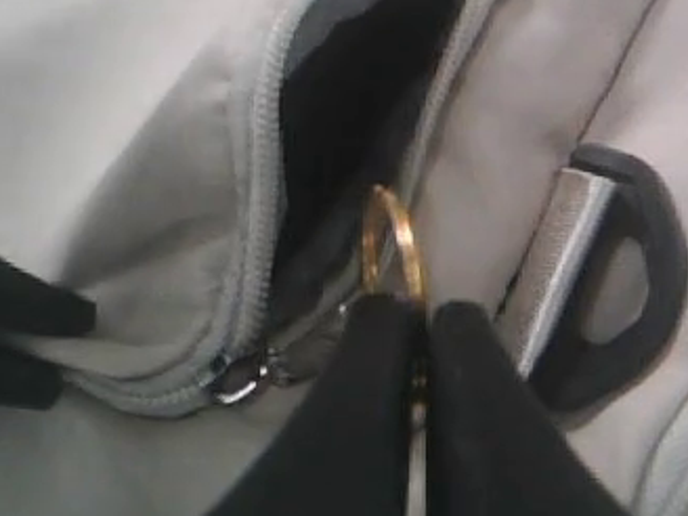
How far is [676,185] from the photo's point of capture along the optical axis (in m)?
0.175

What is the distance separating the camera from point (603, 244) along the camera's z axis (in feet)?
0.570

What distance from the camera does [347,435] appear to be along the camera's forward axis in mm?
92

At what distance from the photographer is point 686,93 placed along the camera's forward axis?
0.179 metres

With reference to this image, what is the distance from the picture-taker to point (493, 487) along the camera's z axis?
0.276ft

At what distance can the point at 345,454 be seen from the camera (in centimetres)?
8.9

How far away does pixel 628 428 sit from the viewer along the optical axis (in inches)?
6.68
